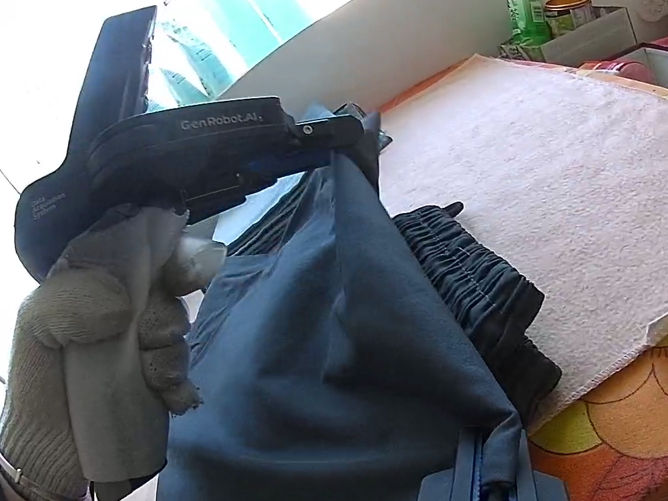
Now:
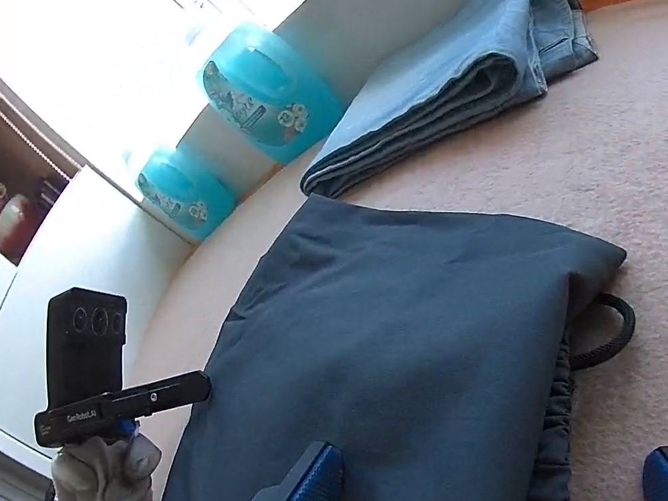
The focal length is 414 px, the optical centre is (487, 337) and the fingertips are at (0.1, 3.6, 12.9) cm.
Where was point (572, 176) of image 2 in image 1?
[403, 189]
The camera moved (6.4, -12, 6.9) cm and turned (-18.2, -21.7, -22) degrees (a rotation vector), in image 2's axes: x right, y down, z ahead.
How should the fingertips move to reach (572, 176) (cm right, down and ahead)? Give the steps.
In image 1: (403, 189)
Lens distortion: small
Without the rotation = (403, 189) rotated by (18.2, 21.7, 22) degrees = (664, 17)
Shift in y = 17 - 176 = -159 px
Pixels from centre = 17 - 337 = -320 px
Depth = (focal length * move down - pixels from centre * move ahead) / shift = (414 * (-12) - (-320) * 6.9) / (-159) = (-4968 - (-2208)) / (-159) = -2760 / (-159) = 17.4 cm
Right of the camera: about 3.9 cm
Down from the camera: about -7.3 cm
Offset = (right, down, depth) - fingertips = (3.9, -7.3, 17.4) - (0.1, 3.6, 12.9) = (3.8, -10.9, 4.5) cm
Between the fingers? no
